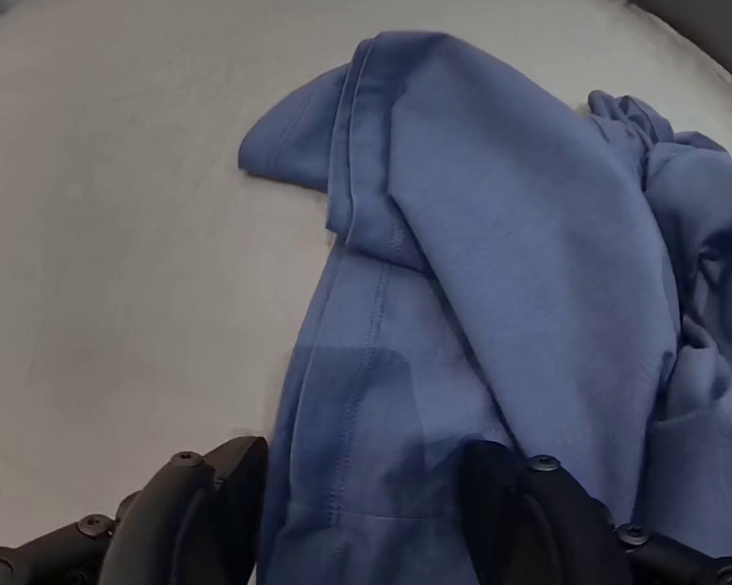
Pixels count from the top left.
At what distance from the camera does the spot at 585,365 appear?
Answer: ~14.4 cm
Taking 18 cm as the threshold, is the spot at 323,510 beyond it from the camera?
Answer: No
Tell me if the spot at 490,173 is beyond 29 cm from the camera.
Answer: No
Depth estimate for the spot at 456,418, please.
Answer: ~13.4 cm
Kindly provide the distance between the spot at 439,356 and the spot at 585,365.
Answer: ~7.0 cm
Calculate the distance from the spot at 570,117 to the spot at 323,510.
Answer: ~21.4 cm
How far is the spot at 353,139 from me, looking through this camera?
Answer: ~17.8 cm
